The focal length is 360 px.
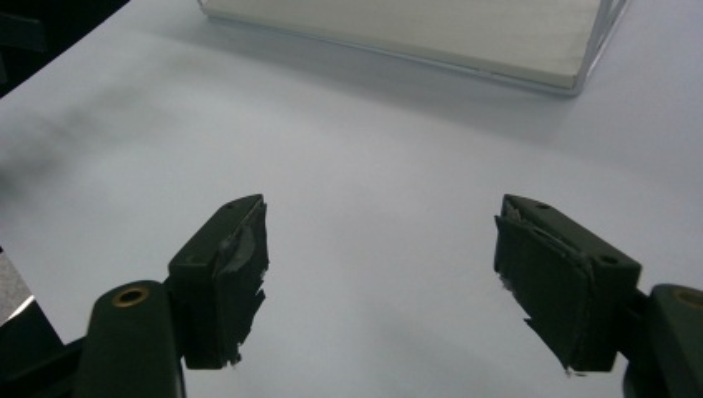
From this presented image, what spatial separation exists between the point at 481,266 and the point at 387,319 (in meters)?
0.056

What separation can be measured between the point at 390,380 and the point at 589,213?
131 millimetres

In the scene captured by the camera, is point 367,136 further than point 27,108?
No

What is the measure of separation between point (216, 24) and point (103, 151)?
0.185 meters

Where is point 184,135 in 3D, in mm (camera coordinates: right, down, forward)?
(-144, -55, 312)

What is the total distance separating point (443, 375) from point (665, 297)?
0.402 ft

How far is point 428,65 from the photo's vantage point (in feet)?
0.898

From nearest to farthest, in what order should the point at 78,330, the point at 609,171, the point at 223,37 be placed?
the point at 609,171 → the point at 78,330 → the point at 223,37

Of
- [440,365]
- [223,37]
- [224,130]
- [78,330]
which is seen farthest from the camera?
[223,37]

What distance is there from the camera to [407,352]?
0.570 ft

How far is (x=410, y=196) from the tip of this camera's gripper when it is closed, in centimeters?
11.0

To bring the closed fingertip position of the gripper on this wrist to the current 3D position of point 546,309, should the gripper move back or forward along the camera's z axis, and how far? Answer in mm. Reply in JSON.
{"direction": "back", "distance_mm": 34}

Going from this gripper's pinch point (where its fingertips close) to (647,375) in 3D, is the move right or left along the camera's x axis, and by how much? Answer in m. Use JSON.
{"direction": "right", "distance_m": 0.040}

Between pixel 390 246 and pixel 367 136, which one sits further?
pixel 367 136

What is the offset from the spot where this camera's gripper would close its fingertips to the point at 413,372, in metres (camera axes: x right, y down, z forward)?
(0.021, 0.075, 0.056)

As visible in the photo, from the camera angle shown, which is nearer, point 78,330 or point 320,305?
point 320,305

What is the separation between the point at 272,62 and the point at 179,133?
0.347 feet

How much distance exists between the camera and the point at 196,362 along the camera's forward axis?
7.4 cm

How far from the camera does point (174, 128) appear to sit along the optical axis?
1.051 ft

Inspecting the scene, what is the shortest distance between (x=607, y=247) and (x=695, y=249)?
142 millimetres

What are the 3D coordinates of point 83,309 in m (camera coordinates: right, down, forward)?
(-0.180, 0.075, 0.241)

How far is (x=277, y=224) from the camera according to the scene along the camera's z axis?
0.235 m

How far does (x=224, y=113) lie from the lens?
0.313m

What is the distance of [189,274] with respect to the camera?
0.069 m

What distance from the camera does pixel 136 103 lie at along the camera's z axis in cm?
35.9

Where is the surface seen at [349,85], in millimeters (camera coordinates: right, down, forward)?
(-1, -90, 288)

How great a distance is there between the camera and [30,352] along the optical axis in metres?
0.233
